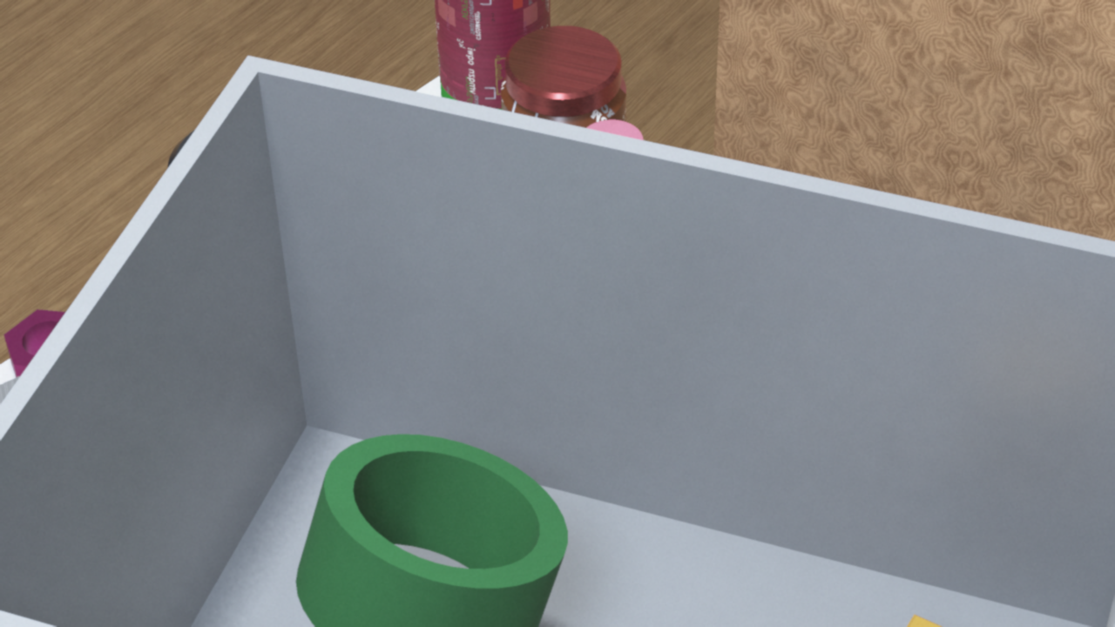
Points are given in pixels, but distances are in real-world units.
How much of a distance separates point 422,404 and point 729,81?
21.53 inches

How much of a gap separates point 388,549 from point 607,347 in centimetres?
16.8

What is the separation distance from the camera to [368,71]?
100.32 inches

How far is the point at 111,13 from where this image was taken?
2.631 m

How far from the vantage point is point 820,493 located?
3.328 ft

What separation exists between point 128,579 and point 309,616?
91 millimetres

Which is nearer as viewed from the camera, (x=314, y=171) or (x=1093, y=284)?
(x=1093, y=284)

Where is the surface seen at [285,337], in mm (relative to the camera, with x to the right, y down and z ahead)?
(-124, 11, 1053)

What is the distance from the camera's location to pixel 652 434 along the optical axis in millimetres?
1026

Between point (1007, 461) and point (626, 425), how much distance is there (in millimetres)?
171

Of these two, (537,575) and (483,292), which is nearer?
(537,575)

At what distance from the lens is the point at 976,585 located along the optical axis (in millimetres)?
1021

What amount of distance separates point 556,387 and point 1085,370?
9.41 inches

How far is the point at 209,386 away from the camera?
38.59 inches

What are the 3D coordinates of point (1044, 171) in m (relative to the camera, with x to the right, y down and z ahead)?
(0.299, -0.088, 1.416)

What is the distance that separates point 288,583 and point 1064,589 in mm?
344

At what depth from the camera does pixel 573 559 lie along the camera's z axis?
3.430ft

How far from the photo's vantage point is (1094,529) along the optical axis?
3.185 feet

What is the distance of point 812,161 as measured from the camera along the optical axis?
154.0 centimetres

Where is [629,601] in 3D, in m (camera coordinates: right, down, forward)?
(0.032, 0.128, 1.028)
